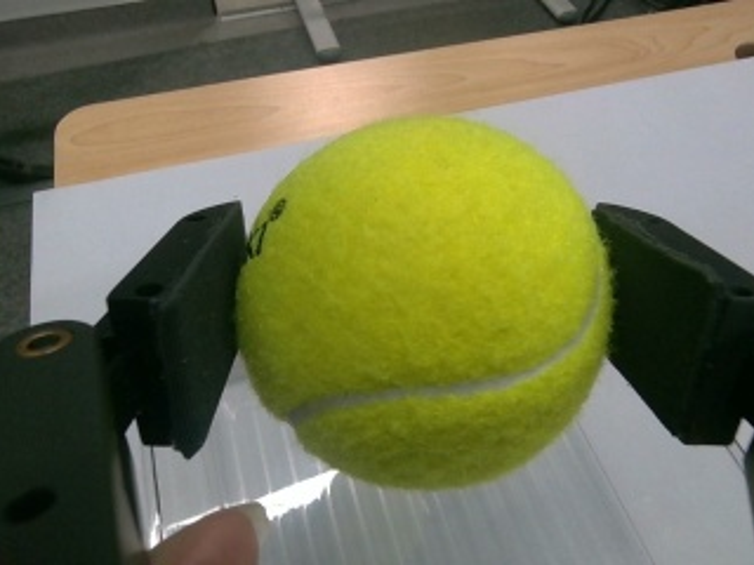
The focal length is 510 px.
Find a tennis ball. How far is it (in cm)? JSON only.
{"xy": [427, 304], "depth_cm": 7.8}
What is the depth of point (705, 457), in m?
0.22
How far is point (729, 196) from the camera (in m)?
0.30
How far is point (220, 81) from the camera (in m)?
1.43
